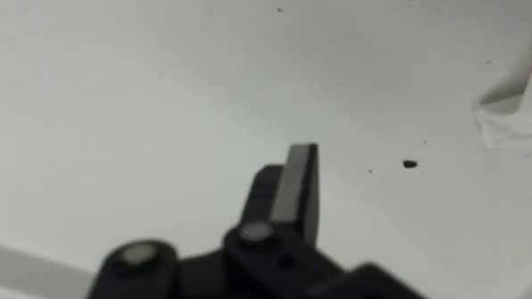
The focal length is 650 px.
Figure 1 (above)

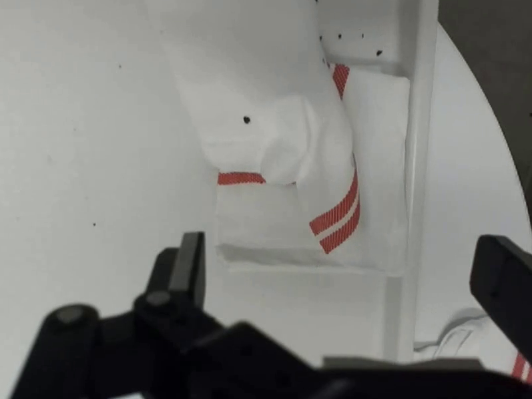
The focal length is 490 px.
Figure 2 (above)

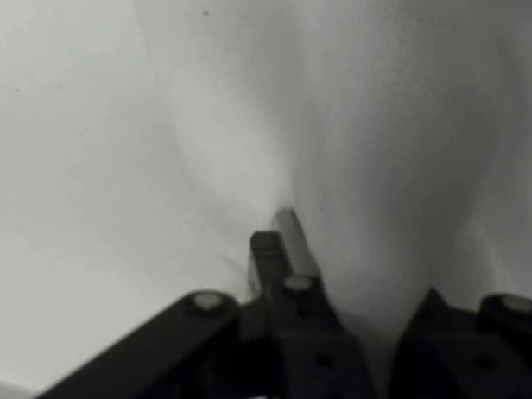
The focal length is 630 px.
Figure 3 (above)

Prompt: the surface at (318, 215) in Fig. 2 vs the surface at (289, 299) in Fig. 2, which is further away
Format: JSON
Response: {"value": "surface at (289, 299) in Fig. 2"}

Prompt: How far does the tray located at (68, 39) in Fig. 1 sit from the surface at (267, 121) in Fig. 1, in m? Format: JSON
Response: {"value_m": 0.097}

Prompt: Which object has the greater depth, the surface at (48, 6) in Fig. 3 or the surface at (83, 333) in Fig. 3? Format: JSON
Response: {"value": "surface at (83, 333) in Fig. 3"}

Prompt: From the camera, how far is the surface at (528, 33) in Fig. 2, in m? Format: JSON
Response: {"value_m": 1.075}

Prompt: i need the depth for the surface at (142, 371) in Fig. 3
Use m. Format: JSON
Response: {"value_m": 0.098}

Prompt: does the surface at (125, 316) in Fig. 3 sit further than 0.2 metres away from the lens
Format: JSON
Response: {"value": true}

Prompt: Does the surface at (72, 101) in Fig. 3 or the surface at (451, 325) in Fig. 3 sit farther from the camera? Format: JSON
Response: {"value": "surface at (72, 101) in Fig. 3"}

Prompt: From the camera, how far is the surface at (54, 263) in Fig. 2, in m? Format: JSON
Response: {"value_m": 0.358}

